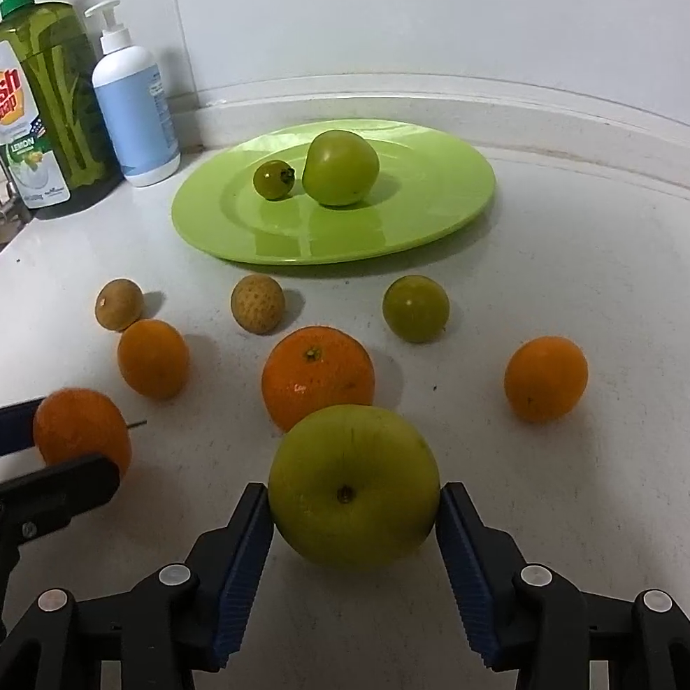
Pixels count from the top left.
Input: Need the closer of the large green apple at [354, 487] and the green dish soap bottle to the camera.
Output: The large green apple.
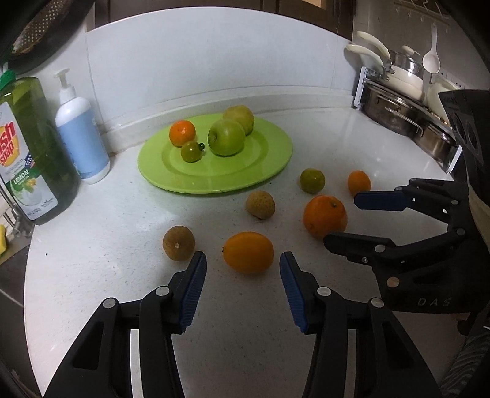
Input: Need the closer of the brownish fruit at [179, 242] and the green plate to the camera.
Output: The brownish fruit.
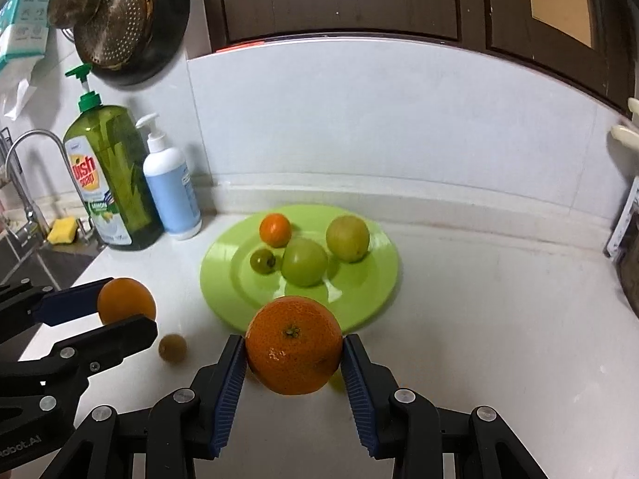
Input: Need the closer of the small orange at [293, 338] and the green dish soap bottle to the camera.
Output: The small orange.
